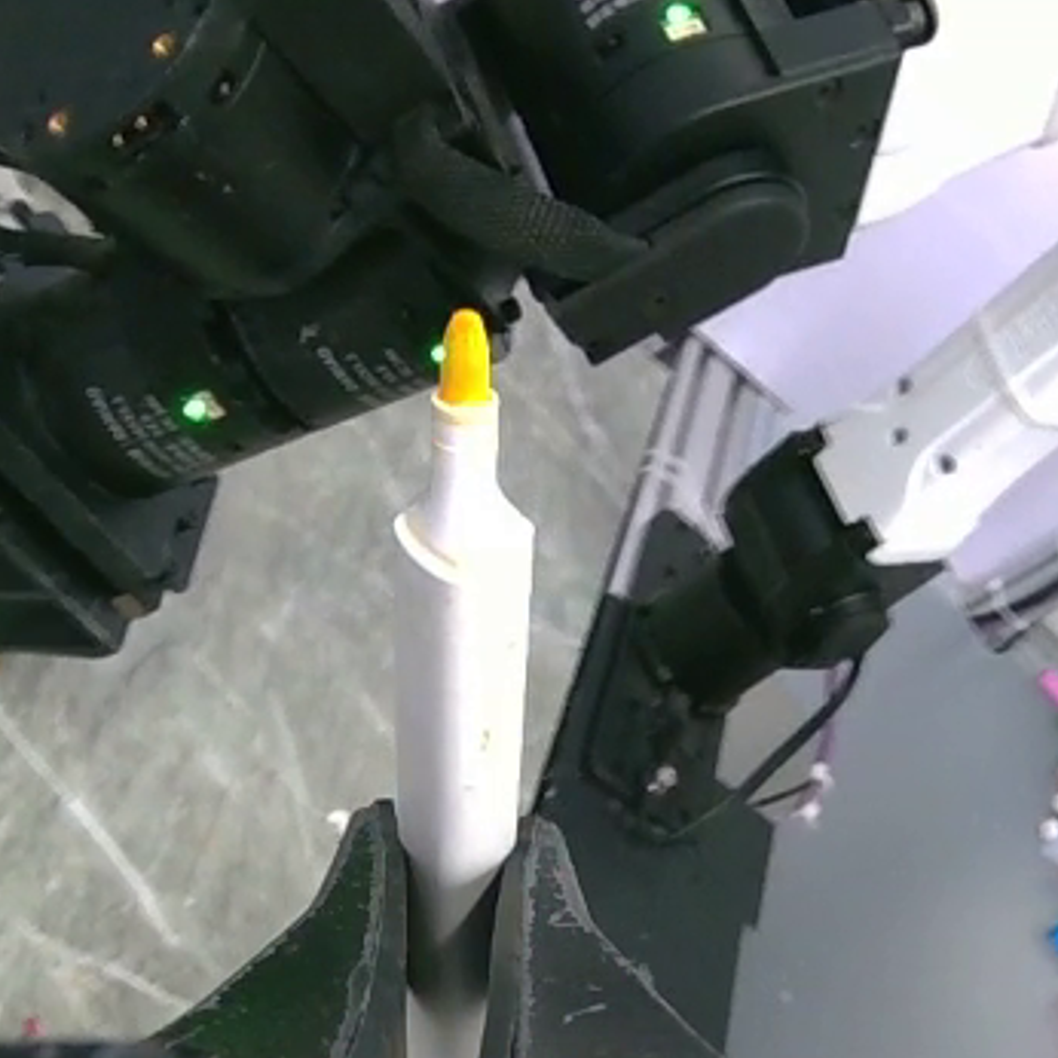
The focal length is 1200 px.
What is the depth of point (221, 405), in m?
0.271
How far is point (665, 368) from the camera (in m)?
0.764
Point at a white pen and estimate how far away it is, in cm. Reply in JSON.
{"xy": [463, 680], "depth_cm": 10.7}
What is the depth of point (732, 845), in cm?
56.6
